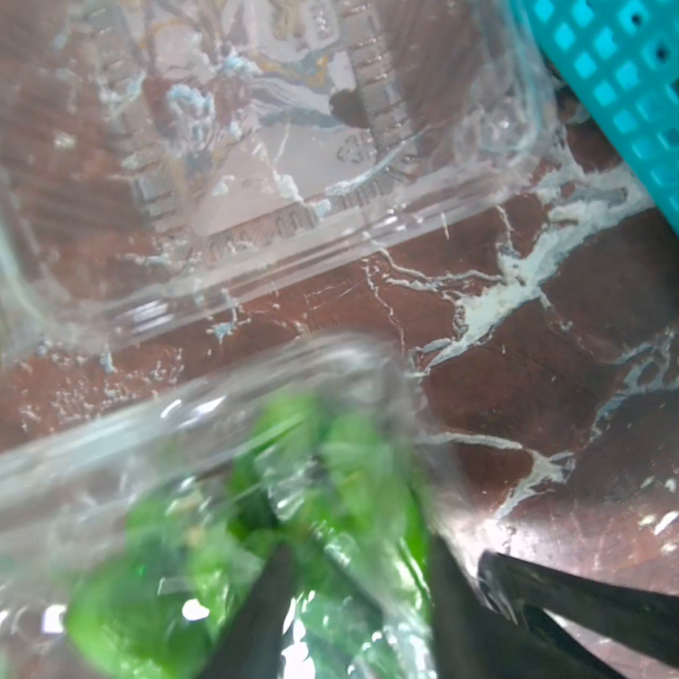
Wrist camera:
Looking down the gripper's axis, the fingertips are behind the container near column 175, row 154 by 9.2cm.
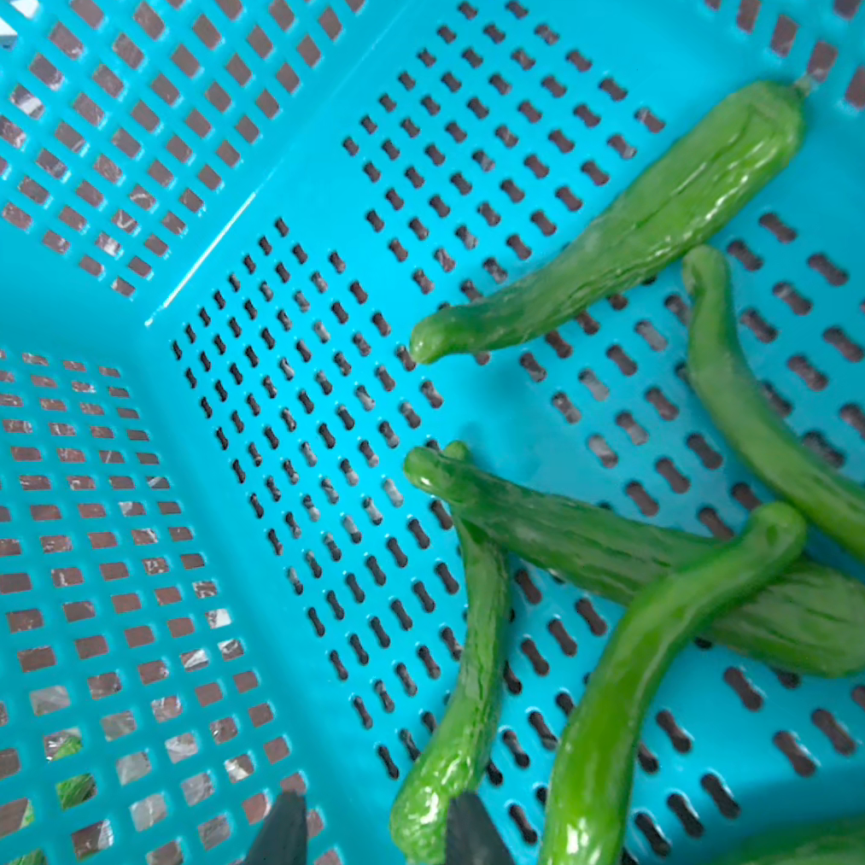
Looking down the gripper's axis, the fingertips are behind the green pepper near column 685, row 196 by 9.3cm.
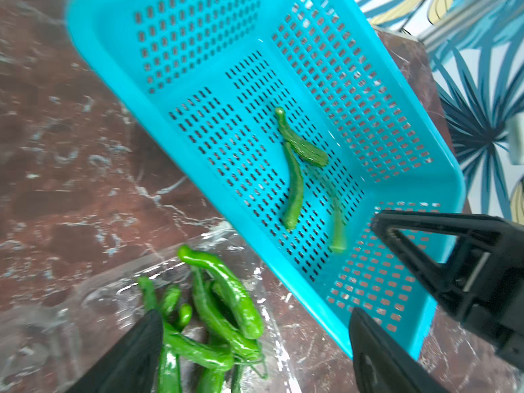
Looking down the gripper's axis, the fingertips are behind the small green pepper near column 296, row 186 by 19.4cm.
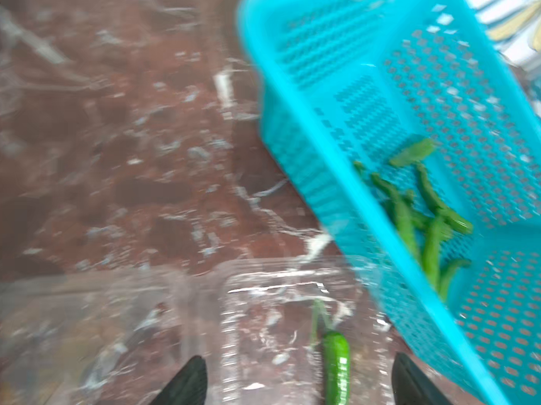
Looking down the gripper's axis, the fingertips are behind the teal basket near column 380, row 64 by 31.7cm.
